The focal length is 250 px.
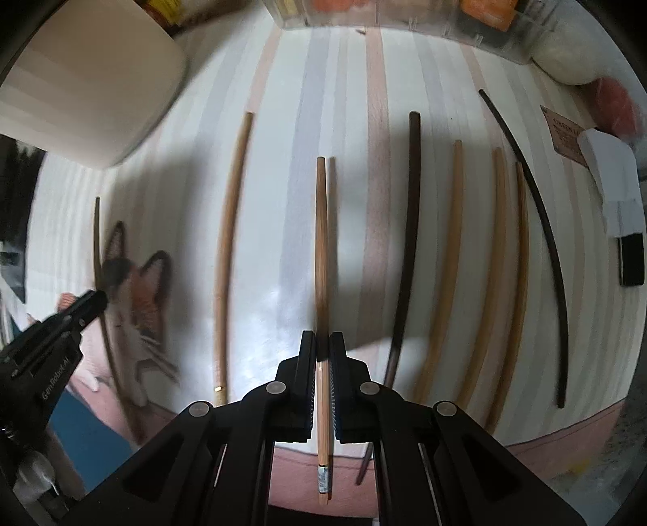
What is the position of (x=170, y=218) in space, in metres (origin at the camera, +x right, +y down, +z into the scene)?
(-0.093, -0.034, 0.129)

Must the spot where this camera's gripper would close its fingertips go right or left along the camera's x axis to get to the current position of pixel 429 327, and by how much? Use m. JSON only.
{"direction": "right", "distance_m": 0.050}

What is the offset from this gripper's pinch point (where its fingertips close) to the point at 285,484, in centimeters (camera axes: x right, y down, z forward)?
(-2.8, 11.6, 0.3)

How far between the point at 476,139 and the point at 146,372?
0.260m

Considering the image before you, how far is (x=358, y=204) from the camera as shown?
0.374ft

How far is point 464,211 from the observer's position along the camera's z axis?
0.106m

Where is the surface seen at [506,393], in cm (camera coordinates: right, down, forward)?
(10.5, 6.8, 10.2)

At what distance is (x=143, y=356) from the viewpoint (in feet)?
0.456

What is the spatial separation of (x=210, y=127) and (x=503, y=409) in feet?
0.801

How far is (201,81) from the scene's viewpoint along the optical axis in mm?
122

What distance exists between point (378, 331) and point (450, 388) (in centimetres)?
5.3

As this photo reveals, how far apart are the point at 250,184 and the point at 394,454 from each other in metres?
0.129

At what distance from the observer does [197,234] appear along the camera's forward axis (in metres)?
0.125

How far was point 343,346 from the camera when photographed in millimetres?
98

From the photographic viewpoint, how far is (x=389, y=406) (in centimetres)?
6.5

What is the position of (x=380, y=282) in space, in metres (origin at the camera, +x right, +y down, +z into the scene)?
(0.027, 0.004, 0.114)

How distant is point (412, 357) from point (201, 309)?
115 mm

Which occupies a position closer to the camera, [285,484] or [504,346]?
[504,346]

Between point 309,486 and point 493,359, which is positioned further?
point 309,486

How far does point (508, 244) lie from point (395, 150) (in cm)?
7.5

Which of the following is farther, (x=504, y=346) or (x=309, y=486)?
(x=309, y=486)

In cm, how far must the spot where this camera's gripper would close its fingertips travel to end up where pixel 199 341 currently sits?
7.4

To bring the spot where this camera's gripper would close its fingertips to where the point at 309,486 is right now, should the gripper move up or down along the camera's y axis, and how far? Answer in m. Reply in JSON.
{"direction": "down", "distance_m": 0.115}

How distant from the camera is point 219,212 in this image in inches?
4.85

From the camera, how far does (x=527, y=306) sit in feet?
0.324
